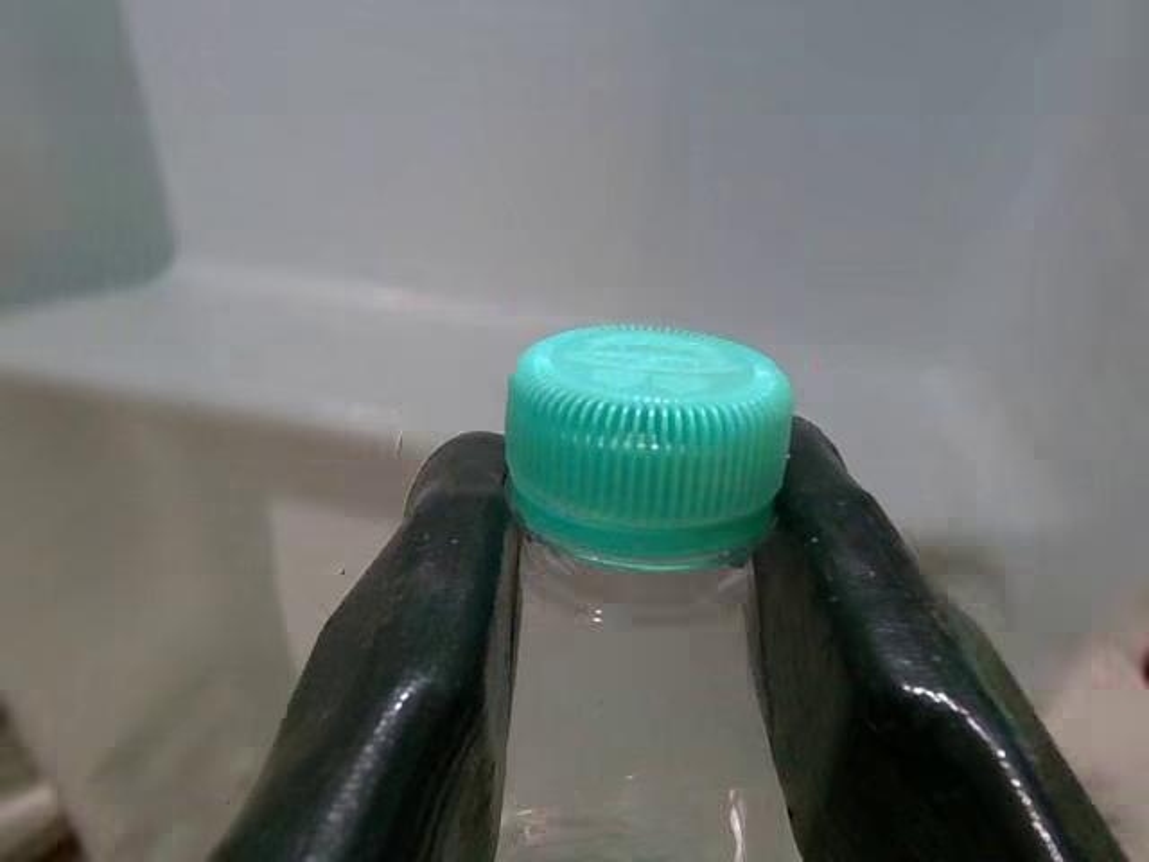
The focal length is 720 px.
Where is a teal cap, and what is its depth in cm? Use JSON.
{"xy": [647, 439], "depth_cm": 6.7}
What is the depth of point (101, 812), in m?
0.333
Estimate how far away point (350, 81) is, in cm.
20.6
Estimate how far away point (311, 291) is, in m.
0.240
